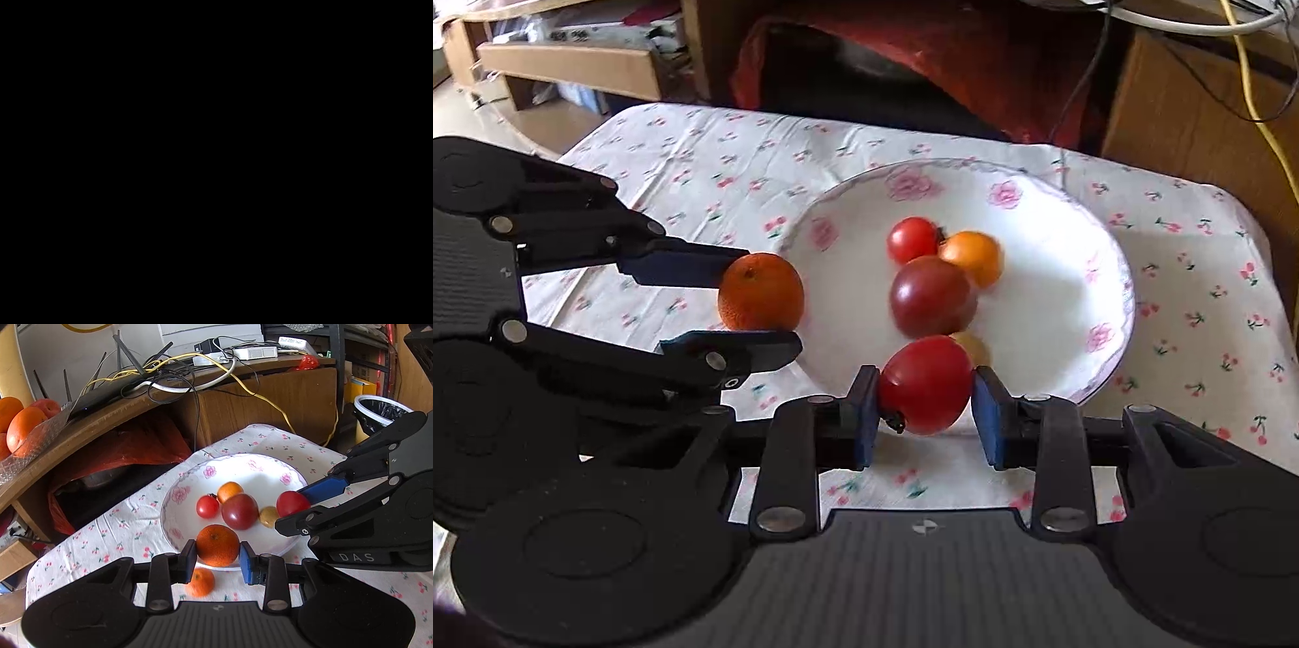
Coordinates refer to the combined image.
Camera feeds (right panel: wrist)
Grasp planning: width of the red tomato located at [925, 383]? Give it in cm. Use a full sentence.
The width of the red tomato located at [925, 383] is 3 centimetres.
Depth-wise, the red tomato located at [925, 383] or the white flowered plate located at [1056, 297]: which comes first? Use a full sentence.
Looking at the red tomato located at [925, 383] and the white flowered plate located at [1056, 297], what sits nearer the lens is the red tomato.
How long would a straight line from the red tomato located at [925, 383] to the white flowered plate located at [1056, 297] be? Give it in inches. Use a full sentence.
A string stretched from the red tomato located at [925, 383] to the white flowered plate located at [1056, 297] would measure 5 inches.
